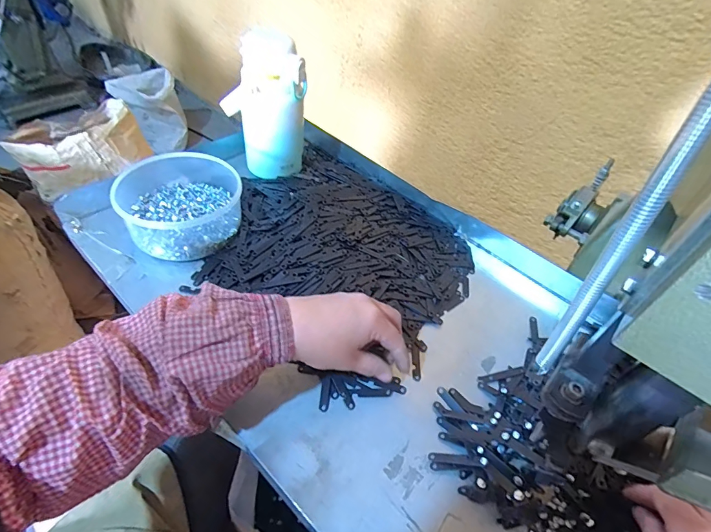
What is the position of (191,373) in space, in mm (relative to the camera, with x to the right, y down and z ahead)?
(-115, 75, 274)

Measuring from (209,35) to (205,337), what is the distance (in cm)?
259.5

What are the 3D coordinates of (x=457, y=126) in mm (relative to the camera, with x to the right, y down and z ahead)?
(347, -472, 1326)

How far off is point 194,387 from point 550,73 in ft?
3.804

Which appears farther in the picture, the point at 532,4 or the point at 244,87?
the point at 532,4

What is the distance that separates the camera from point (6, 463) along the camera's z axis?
0.246 m

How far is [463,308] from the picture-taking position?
0.486 metres

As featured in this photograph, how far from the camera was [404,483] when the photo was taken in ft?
1.124

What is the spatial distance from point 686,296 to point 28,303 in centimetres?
128.8

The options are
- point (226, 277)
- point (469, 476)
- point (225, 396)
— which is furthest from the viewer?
point (226, 277)

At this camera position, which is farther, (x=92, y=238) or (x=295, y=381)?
(x=92, y=238)

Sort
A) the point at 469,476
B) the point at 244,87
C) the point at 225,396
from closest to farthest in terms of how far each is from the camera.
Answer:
the point at 225,396
the point at 469,476
the point at 244,87

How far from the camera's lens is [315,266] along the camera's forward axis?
48.0 cm

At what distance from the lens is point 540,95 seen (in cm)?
108.2

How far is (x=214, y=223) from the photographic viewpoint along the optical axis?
502mm

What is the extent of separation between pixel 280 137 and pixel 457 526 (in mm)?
515

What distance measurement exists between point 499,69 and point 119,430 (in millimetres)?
1243

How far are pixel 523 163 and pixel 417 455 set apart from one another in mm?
1080

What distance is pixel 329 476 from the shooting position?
0.338m

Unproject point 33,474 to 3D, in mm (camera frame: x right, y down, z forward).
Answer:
(-205, 133, 249)

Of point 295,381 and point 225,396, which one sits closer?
point 225,396

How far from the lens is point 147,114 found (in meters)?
2.018

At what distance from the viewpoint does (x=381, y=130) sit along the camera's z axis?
155.6 cm
